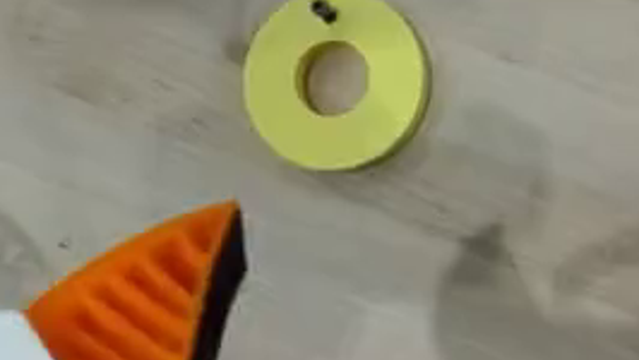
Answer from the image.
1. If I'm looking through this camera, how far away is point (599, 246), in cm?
40.0 centimeters
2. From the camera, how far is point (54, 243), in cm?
47.9 centimeters
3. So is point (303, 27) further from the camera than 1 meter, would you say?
no
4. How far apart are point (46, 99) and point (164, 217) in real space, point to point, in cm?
9.2 centimeters
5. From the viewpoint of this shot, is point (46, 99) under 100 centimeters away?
yes
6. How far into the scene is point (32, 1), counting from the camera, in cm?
49.1 centimeters
